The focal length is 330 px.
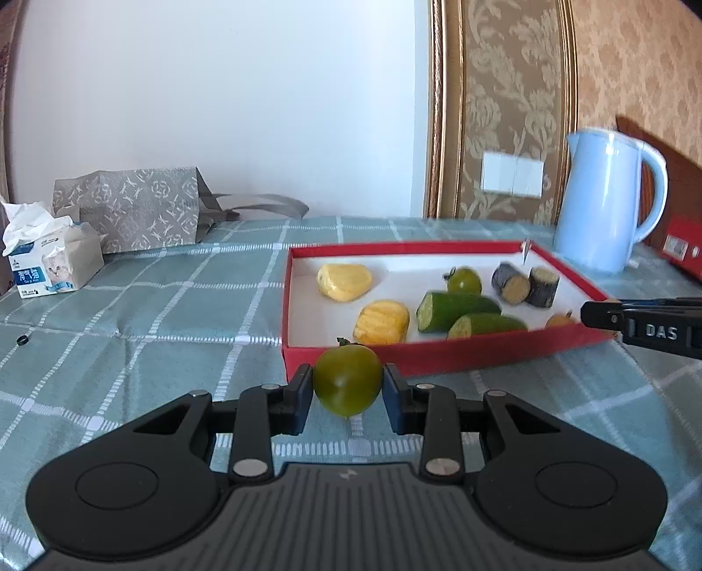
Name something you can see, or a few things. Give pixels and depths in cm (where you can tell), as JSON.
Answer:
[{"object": "tissue box", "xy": [53, 264]}, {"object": "red tray", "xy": [453, 356], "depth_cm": 21.0}, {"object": "teal checked cloth", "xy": [154, 316], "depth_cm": 28.3}, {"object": "patterned grey bag", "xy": [131, 211], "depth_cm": 41.7}, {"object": "green tomato", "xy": [347, 386], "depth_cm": 13.6}]

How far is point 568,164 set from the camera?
2.117 ft

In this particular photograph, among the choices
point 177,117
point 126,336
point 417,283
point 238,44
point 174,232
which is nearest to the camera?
point 126,336

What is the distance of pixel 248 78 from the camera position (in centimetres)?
60.4

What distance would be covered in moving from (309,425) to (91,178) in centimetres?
51.1

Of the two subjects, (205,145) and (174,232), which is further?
(205,145)

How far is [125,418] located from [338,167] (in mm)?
674

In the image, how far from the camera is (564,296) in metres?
0.32

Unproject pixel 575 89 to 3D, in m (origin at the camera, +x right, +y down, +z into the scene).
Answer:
(0.575, -0.510, 0.556)

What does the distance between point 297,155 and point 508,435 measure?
73.5 centimetres

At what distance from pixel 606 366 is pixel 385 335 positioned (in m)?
0.21

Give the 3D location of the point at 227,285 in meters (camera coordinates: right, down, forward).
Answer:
(-0.133, -0.008, 0.348)

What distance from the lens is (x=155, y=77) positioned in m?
0.56

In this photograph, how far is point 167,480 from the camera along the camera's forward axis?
51mm

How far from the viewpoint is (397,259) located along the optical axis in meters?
0.38

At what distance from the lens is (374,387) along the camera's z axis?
0.14 metres

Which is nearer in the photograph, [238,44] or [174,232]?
[174,232]

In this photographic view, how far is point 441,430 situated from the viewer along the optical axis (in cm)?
7.4
